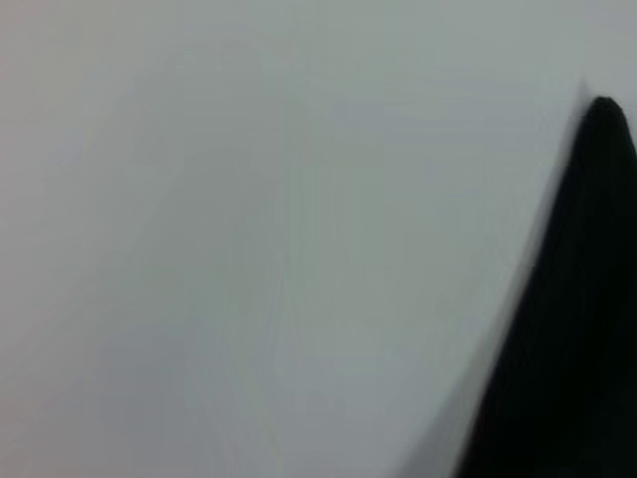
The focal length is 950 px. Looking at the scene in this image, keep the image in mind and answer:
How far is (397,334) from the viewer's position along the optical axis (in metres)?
0.222

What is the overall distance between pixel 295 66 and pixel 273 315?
5.4cm

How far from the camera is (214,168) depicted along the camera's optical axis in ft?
0.630

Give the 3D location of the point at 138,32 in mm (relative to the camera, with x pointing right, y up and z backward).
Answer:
(-34, 40, -183)

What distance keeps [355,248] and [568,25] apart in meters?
0.121

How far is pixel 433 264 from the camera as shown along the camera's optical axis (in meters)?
0.232

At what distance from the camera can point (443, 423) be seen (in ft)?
0.769

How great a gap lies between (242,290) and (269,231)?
0.014m

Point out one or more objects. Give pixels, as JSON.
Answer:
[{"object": "shirt", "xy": [629, 400]}]

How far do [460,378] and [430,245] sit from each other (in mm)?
35

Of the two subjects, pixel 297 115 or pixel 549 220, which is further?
pixel 549 220

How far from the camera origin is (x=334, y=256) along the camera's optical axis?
0.688 ft

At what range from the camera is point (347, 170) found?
21.3 centimetres

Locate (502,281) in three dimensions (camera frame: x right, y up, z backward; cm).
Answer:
(4.9, -1.1, -25.5)

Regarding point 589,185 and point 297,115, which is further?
point 589,185

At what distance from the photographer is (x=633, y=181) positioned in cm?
30.9

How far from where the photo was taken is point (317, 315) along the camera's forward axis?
8.14 inches
